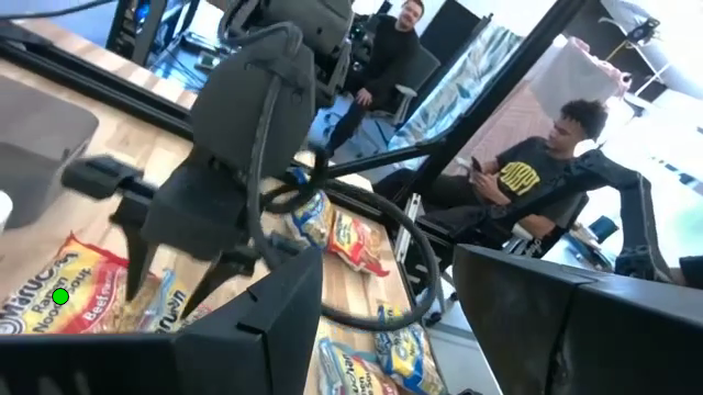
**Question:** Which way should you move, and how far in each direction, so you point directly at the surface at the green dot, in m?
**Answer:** About 0.263 meters left and 0.124 meters down.

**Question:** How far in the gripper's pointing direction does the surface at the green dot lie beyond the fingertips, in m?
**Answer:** 0.158 meters.

